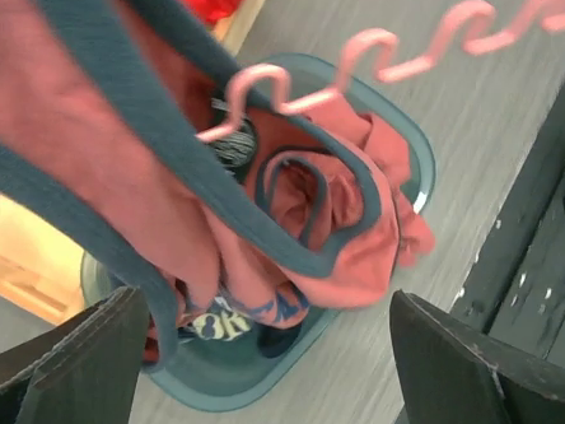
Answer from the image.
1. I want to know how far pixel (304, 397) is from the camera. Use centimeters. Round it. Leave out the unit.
52
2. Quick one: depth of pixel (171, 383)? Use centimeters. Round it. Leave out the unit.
46
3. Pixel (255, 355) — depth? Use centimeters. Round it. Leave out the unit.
50
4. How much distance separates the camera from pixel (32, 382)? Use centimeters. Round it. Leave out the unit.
8
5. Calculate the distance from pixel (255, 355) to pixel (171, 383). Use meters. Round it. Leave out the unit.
0.09
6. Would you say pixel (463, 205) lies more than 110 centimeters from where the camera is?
no
